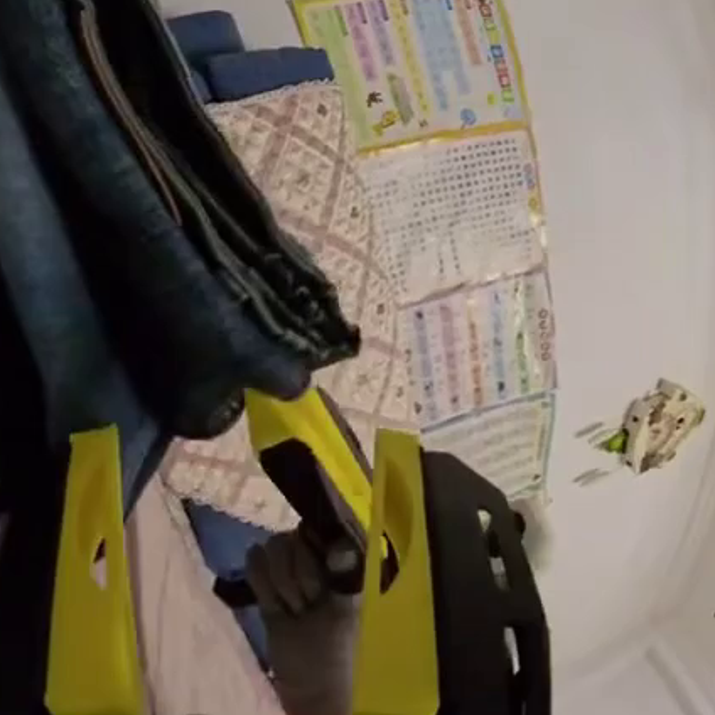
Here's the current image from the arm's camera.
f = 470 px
Point column 602, row 96 — depth? Measure in metres. Answer in a sentence.
=> Its depth is about 2.61 m.
Are the camera and point column 484, row 265 less than 6 m apart?
=> yes
camera to point column 235, row 95 distance pls
Measure in metres. Tell me briefly.
=> Around 1.59 m.
What's the range from the camera to point column 397, row 75? Measure in metres. Tell me briefly.
=> 2.33 m, roughly.
Determine whether point column 456, row 144 or point column 614, row 466 is closer to the camera. Answer in a sentence.
=> Point column 456, row 144 is closer.
